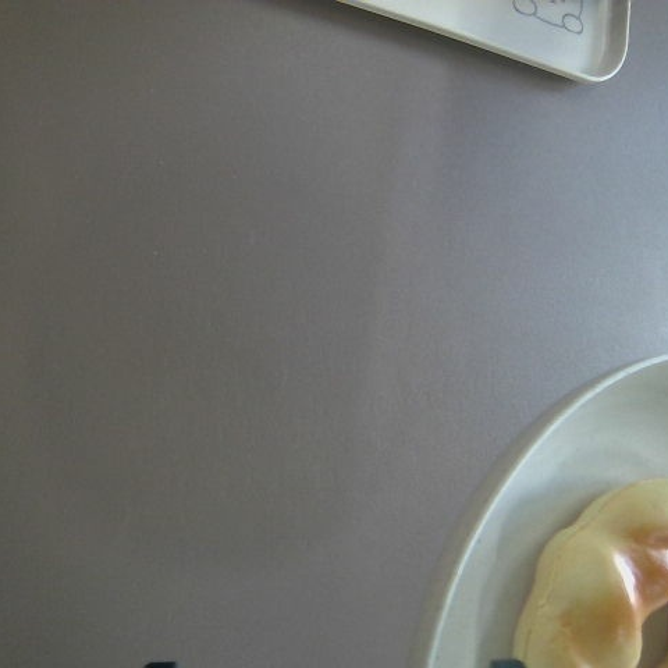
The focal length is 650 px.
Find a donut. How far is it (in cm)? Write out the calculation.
Pixel: (610, 569)
Edges: (549, 542), (660, 607)
Span in the image = √((660 - 549)² + (607 - 542)²) = 129 px
Real span ≈ 3.4 cm
Distance = focal length × real span / span in the image = 650 × 3.4 / 129 = 17.1 cm
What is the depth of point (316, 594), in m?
0.360
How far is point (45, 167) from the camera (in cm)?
30.6
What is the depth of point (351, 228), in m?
0.367
